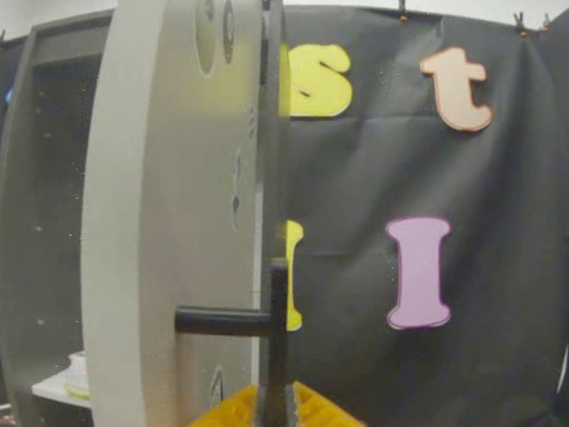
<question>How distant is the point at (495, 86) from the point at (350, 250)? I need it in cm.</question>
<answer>Roughly 66.6 centimeters.</answer>
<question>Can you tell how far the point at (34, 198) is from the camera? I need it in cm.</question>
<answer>Roughly 55.9 centimeters.</answer>
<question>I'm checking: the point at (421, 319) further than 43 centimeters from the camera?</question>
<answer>Yes.</answer>
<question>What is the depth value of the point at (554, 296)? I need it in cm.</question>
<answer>Roughly 89.8 centimeters.</answer>
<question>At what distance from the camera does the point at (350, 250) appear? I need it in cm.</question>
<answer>Roughly 96.8 centimeters.</answer>
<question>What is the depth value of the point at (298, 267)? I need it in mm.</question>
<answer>Roughly 965 millimeters.</answer>
